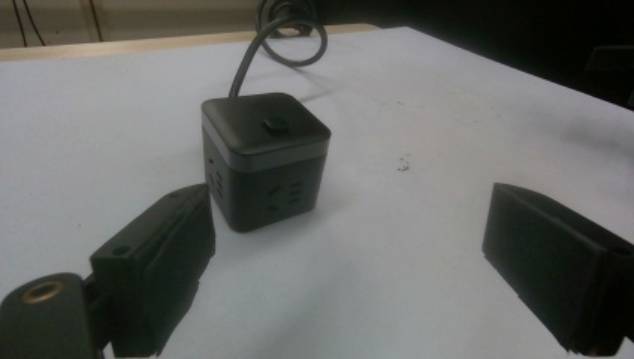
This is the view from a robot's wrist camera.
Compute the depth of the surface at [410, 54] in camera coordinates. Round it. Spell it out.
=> fifty-three centimetres
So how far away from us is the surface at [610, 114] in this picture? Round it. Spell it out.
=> forty-six centimetres
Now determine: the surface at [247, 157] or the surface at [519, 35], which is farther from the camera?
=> the surface at [519, 35]
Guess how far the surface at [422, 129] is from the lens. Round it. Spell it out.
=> thirty-three centimetres
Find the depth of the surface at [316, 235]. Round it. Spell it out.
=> twenty centimetres
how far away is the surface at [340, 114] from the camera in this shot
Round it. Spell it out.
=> thirty-three centimetres
